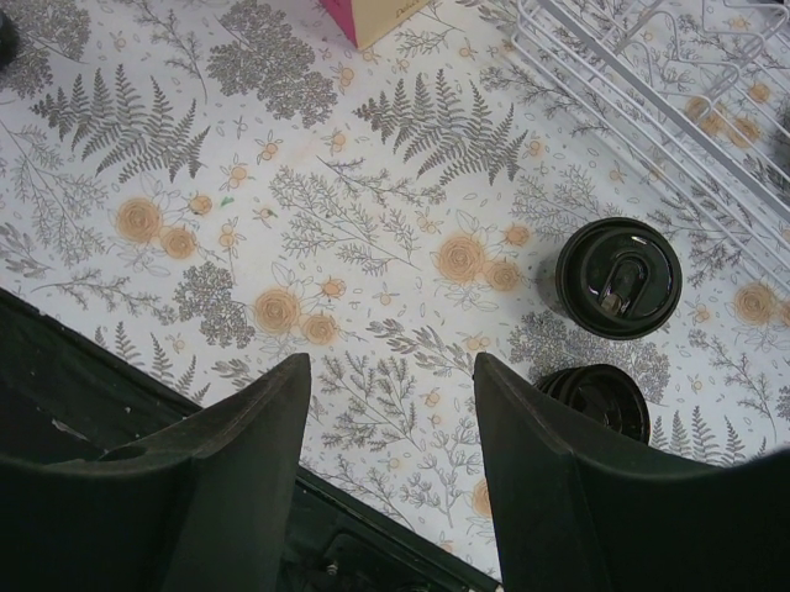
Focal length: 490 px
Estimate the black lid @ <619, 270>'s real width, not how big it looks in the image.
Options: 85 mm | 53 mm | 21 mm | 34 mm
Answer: 85 mm
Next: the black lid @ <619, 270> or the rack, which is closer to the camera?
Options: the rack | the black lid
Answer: the black lid
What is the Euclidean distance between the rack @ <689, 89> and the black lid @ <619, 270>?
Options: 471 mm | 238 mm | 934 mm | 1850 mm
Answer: 238 mm
